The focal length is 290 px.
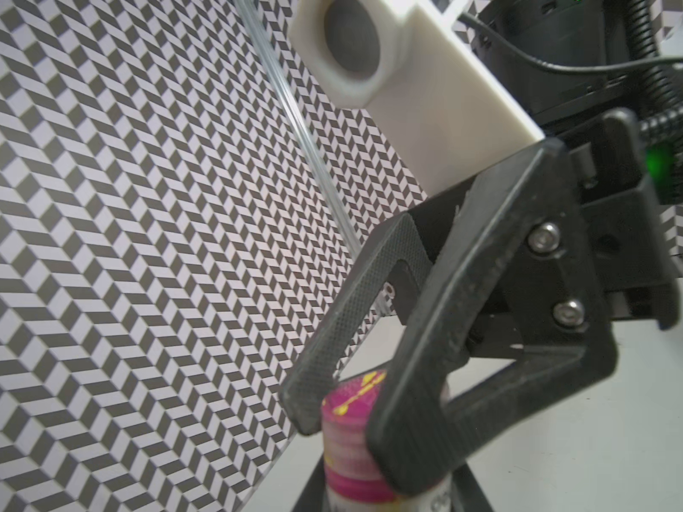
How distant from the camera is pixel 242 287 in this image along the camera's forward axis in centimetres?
60.8

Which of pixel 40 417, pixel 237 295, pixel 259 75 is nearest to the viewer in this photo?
pixel 40 417

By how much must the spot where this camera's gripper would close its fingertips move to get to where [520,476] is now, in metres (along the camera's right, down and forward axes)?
(0.208, 0.199, 0.223)

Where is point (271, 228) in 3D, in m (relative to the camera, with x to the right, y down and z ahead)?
(-0.154, -0.055, 0.689)

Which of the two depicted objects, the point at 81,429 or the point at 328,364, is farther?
the point at 81,429

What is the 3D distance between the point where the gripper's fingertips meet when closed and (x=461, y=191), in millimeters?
86

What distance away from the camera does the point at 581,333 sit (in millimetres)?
71

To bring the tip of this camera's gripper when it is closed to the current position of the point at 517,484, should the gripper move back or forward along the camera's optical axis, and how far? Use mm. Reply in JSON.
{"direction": "forward", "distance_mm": 217}

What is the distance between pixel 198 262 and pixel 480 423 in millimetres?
574

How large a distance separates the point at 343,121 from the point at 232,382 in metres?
0.62

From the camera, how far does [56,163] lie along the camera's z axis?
44.9 centimetres

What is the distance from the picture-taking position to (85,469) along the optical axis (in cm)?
39.9

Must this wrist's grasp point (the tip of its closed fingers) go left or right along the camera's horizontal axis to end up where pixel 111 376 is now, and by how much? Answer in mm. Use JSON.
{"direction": "left", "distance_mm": 332}

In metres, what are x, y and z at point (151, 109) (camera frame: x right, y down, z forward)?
(-0.319, -0.232, 0.552)

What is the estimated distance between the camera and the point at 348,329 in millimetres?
94

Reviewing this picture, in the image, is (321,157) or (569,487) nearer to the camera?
(569,487)

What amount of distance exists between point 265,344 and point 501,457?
18.27 inches

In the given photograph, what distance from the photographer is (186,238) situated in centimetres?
55.1

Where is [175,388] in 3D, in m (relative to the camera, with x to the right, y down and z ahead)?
(-0.264, 0.203, 0.487)

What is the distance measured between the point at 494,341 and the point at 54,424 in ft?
1.73

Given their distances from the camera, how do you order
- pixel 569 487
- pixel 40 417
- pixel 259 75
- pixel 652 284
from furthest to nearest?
1. pixel 259 75
2. pixel 40 417
3. pixel 569 487
4. pixel 652 284

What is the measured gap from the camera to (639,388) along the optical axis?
0.33m

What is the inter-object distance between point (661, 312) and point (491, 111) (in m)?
0.08

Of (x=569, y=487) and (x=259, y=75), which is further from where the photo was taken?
(x=259, y=75)

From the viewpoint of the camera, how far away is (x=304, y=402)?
8.2 centimetres

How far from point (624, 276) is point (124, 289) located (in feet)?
1.86

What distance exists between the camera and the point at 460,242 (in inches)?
2.67
